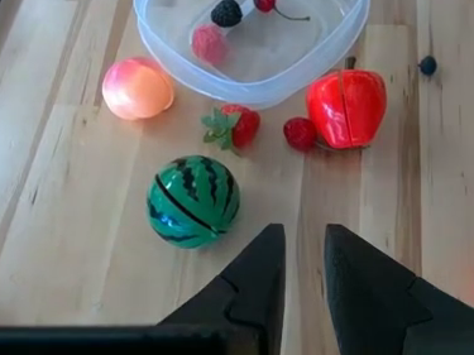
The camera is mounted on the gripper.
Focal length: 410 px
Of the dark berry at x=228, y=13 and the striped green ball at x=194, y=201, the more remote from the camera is the dark berry.
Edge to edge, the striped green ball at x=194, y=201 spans 5.9 centimetres.
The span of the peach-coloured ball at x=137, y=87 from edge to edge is 5.5 centimetres.
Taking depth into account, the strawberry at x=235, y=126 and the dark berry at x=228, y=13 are 11.5 centimetres apart.
